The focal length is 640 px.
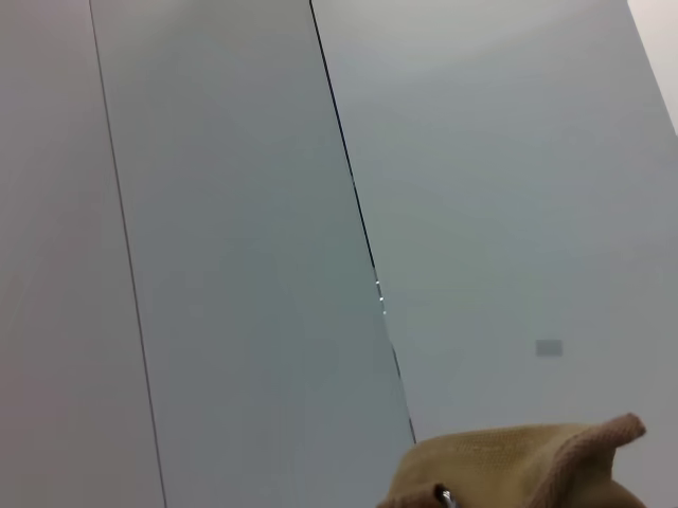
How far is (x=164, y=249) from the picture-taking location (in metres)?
0.567

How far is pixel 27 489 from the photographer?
416 millimetres

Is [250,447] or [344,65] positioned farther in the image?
[344,65]

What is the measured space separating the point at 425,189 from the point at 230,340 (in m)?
0.352

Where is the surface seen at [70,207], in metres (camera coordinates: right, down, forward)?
(-0.199, -0.037, 0.496)

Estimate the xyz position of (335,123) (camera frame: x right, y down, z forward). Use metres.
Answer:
(0.004, -0.180, 0.867)

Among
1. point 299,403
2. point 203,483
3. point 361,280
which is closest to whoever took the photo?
point 203,483

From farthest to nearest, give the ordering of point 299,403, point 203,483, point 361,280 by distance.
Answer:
point 361,280 → point 299,403 → point 203,483

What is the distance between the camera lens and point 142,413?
505 mm

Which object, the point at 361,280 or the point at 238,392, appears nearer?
the point at 238,392

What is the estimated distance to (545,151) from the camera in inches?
30.56

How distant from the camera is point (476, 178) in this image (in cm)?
80.7

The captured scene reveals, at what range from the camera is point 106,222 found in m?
0.521

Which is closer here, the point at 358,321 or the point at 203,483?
the point at 203,483

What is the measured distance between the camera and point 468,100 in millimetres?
814

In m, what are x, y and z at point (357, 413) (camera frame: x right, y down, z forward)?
(0.029, 0.179, 0.739)

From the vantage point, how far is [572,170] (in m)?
0.764

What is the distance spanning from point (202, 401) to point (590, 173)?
508 millimetres

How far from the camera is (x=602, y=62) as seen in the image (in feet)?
2.483

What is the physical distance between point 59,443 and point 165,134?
0.292 meters

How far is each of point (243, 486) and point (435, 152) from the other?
47.2 cm

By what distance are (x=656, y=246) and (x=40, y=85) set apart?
2.097 ft

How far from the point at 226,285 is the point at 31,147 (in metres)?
0.213
